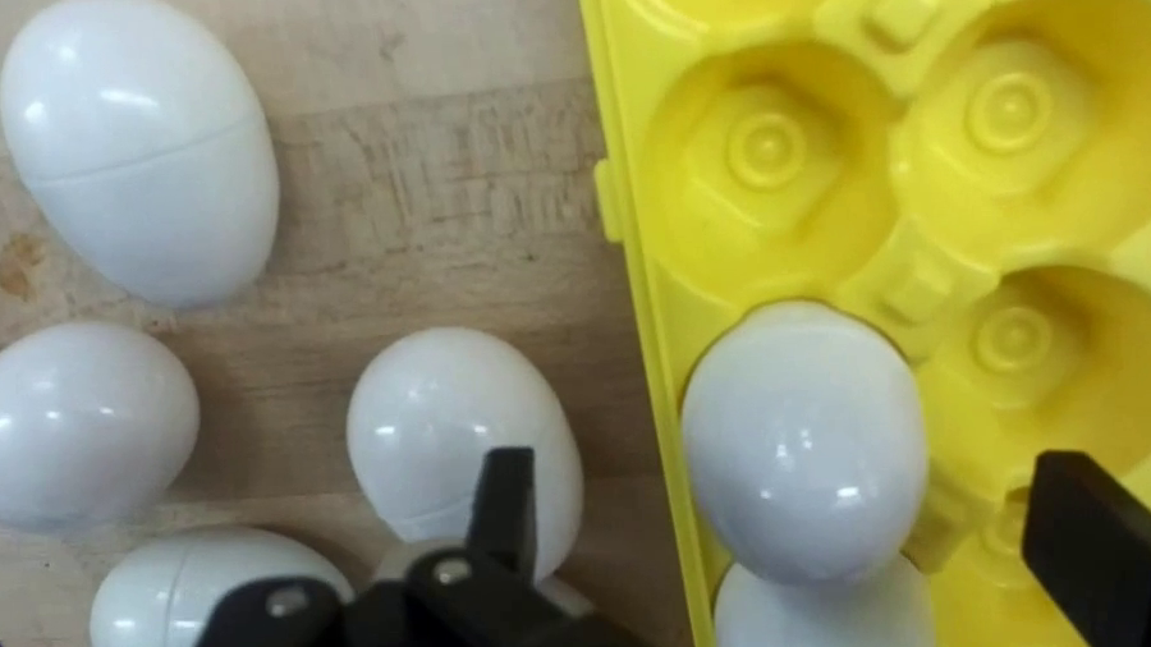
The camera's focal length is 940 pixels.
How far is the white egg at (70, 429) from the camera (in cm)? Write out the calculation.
Physical span ≈ 4.5 cm
Opposite edges: (46, 329), (93, 525)
Span in the image = √((93 − 46)² + (525 − 329)²) = 202 px
Depth = focal length × physical span / span in the image = 940 × 4.5 / 202 = 20.9 cm
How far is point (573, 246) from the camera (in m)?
0.205
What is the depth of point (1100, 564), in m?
0.138
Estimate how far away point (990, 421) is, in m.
0.200
